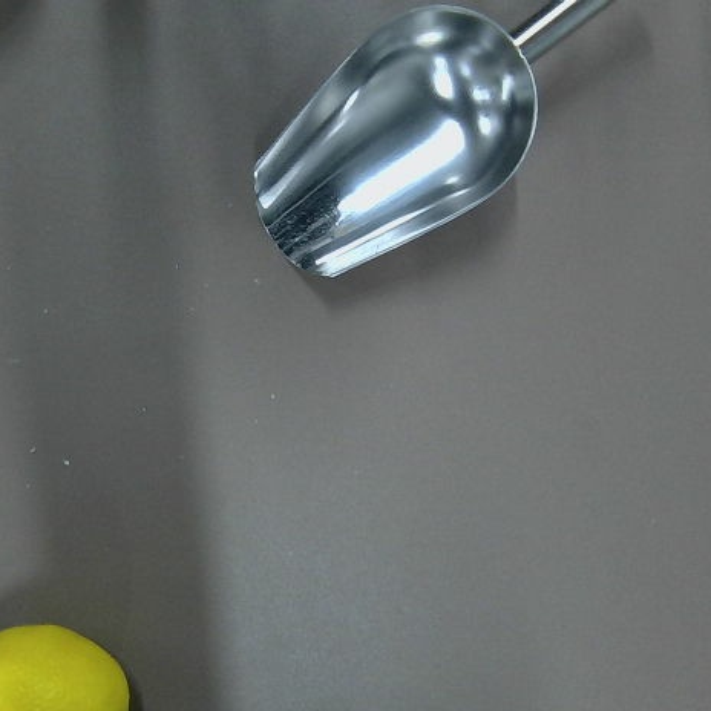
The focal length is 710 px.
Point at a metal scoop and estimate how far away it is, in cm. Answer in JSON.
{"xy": [420, 126], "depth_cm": 34.9}
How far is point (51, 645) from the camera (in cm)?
35.4
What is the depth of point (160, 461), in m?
0.386
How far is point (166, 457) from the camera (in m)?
0.386
